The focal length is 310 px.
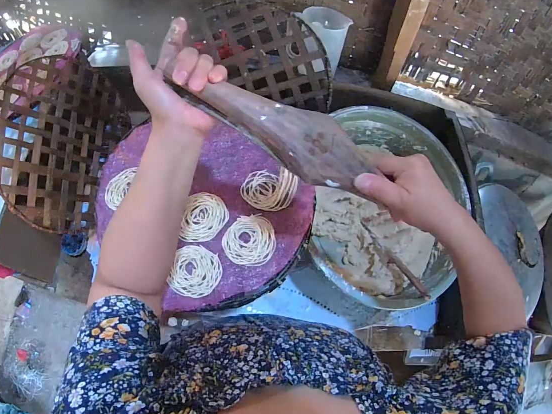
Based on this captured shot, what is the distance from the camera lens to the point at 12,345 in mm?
1035

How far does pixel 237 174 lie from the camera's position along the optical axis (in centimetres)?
50.0

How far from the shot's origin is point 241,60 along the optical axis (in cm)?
63.0

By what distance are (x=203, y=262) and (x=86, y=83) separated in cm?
49.4

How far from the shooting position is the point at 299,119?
28.4 centimetres

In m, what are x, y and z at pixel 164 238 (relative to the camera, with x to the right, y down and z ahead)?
(-0.116, 0.034, 0.307)

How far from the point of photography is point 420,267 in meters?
0.62

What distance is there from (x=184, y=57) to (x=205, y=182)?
0.25 m

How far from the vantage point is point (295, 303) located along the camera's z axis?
2.078 feet

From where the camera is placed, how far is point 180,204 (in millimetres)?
310

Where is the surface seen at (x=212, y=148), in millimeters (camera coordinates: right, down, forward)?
(-105, -99, 505)

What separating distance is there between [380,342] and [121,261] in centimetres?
57.6

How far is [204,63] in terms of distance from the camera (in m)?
0.26

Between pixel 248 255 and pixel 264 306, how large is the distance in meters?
0.22

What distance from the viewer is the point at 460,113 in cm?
81.1

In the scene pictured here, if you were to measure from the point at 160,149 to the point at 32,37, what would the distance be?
71.5 cm

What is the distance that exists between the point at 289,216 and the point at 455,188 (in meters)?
0.42

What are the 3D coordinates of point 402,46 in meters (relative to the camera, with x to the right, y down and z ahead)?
(0.323, -0.359, 0.615)
